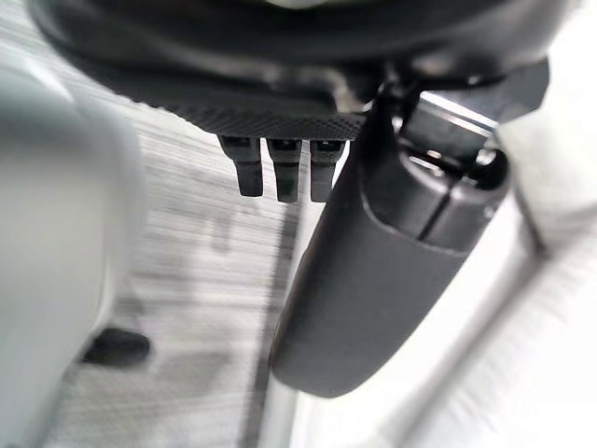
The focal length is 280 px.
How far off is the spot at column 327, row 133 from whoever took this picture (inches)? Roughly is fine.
Around 3 inches.
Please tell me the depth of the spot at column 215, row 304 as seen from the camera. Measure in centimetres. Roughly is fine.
Around 63 centimetres.
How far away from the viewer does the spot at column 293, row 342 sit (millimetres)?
Around 68 millimetres.
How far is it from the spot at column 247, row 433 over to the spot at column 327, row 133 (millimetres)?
Around 755 millimetres.
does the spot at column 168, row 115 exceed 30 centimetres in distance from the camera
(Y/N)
Y.
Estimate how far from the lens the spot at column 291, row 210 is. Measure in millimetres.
Around 739 millimetres.
